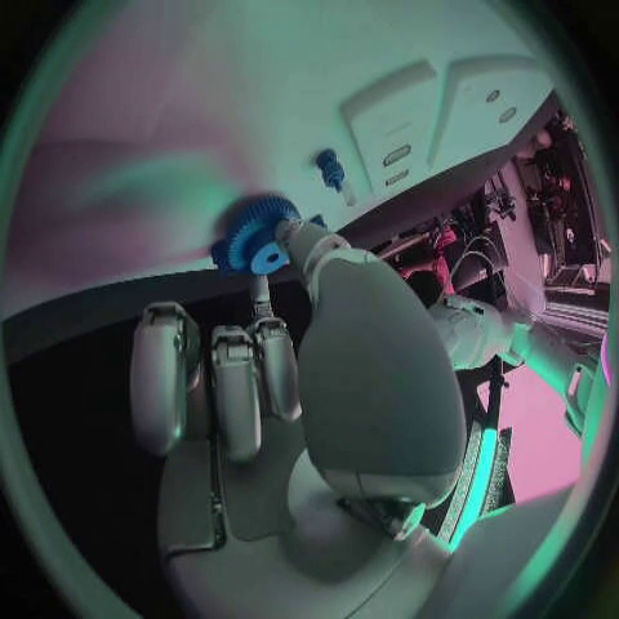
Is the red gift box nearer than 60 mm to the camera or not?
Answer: not in frame
